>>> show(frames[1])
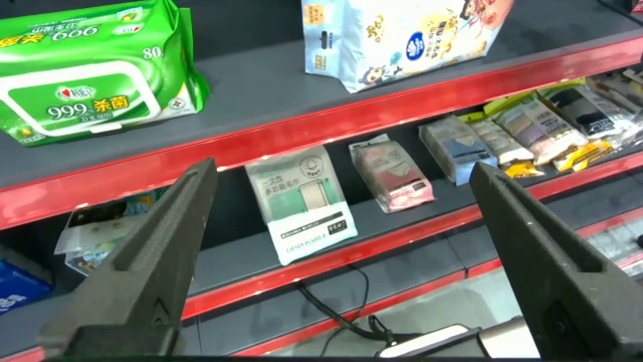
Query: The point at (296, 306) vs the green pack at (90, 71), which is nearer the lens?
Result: It looks like the green pack at (90, 71) is nearer.
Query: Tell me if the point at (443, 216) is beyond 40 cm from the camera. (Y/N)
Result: Y
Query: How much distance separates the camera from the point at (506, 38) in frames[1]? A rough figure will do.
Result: That's 46 cm.
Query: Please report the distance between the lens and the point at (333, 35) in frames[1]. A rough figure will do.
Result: Around 37 cm.
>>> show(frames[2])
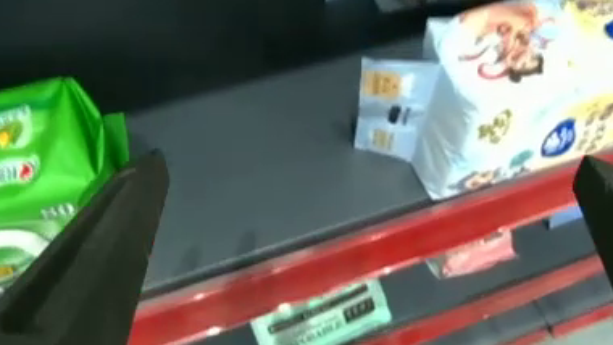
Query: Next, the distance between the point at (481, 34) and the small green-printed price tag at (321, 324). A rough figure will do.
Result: roughly 50 cm
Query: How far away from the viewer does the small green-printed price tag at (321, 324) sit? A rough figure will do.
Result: Roughly 69 cm.
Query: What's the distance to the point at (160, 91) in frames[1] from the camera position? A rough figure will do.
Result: Somewhere near 33 cm.
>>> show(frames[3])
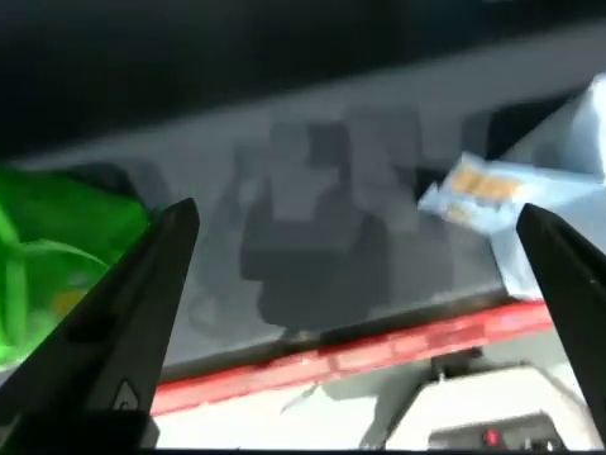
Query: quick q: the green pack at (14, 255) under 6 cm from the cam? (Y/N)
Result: N
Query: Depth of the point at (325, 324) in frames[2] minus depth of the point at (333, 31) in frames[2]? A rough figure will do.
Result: by 25 cm
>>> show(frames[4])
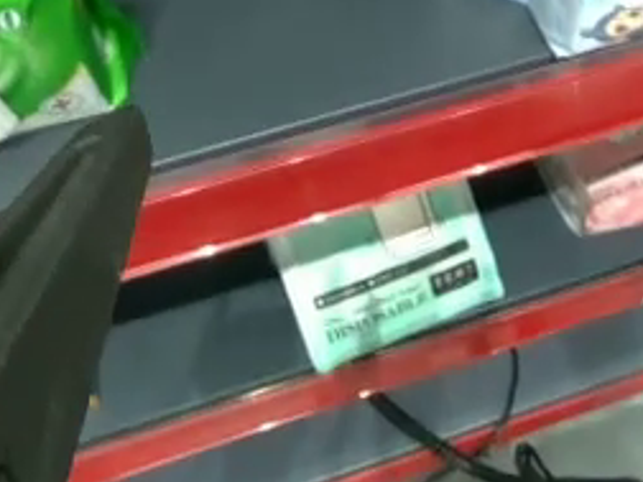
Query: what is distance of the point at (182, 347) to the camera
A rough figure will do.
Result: 77 cm, roughly.
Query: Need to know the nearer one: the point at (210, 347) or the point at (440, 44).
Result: The closer one is the point at (440, 44).
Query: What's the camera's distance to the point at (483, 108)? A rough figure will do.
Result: Close to 36 cm.
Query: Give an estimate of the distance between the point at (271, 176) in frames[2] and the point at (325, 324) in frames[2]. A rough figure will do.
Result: I'd say 38 cm.
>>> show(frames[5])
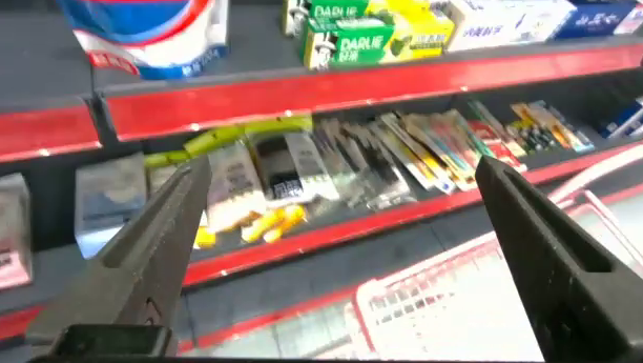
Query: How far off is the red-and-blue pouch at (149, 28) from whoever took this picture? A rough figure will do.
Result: Depth: 28 cm.
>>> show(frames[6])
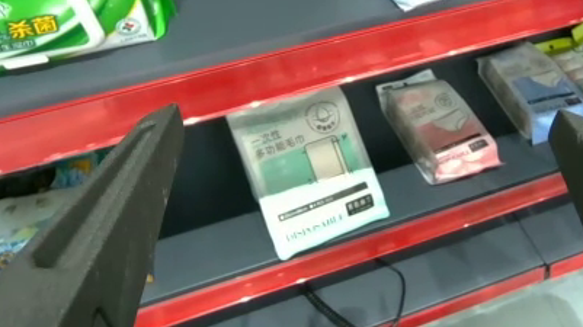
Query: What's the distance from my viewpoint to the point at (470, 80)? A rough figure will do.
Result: 88 cm.
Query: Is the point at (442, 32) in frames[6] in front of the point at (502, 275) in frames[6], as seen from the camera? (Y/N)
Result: Y
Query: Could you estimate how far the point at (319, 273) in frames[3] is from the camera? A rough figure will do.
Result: It's about 23 cm away.
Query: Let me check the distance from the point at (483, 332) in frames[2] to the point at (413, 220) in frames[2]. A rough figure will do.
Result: That's roughly 88 cm.
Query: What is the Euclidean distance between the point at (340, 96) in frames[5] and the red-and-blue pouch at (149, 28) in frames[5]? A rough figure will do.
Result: My estimate is 21 cm.
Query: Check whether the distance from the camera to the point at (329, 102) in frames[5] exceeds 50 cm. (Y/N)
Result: N
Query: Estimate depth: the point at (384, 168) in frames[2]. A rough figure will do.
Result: The camera is 37 cm from the point at (384, 168) in frames[2].
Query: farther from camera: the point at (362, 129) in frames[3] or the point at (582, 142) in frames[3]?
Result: The point at (362, 129) in frames[3] is the farther one.
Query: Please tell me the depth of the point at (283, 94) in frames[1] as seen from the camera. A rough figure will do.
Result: 40 cm from the camera.
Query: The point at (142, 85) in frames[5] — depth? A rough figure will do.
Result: It's about 31 cm away.
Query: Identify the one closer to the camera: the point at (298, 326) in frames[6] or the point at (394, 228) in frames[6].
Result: The point at (394, 228) in frames[6] is in front.
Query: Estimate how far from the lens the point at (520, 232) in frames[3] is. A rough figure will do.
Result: It's roughly 12 cm from the lens.
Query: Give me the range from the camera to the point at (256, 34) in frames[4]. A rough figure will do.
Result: The camera is 38 cm from the point at (256, 34) in frames[4].
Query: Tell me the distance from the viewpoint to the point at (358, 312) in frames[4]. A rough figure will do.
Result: 72 cm or so.
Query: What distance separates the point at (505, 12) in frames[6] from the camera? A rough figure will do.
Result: 39 cm, roughly.
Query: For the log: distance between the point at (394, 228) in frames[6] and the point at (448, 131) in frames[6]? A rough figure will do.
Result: 19 cm or so.
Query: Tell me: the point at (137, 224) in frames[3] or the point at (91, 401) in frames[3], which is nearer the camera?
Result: The nearer one is the point at (91, 401) in frames[3].
